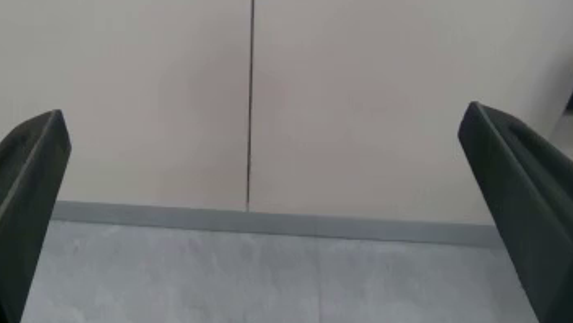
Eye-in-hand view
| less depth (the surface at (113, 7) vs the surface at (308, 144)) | surface at (113, 7) |
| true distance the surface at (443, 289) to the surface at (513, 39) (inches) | 17.7 |
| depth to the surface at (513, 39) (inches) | 26.4 |
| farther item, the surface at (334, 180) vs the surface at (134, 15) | surface at (334, 180) |
